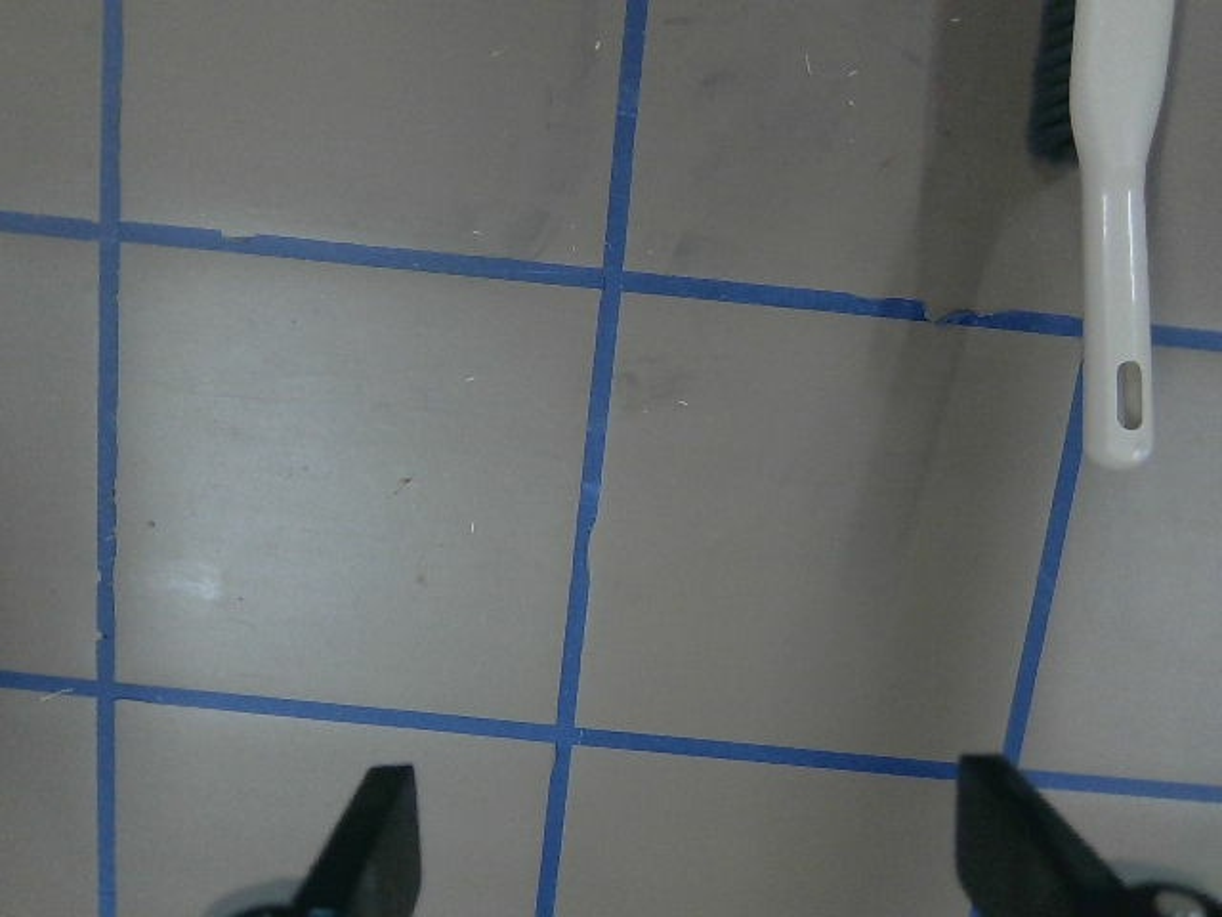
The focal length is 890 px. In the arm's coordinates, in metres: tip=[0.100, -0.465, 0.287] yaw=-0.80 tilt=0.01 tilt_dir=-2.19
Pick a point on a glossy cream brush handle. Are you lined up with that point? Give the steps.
Glossy cream brush handle: at (1121, 37)
Going straight down, the gripper lands at: (642, 512)
Error right in the picture ~ 0.195 m
Error up in the picture ~ 0.202 m
Picture right, in the arm's axes = (cos(yaw), sin(yaw)) = (cos(-0.80), sin(-0.80)) = (0.697, -0.717)
Picture up, in the arm's axes = (-sin(yaw), cos(yaw)) = (0.717, 0.697)
Move = error right * picture right + error up * picture up = 0.195 * (0.697, -0.717) + 0.202 * (0.717, 0.697) = (0.281, 0.001) m
Target = tip + move = (0.100, -0.465) + (0.281, 0.001) = (0.381, -0.464) m
Length of the move = sqrt(0.281**2 + 0.001**2) = 0.281 m
Lined up (within 0.02 m)? 0.281 >= 0.02, so no
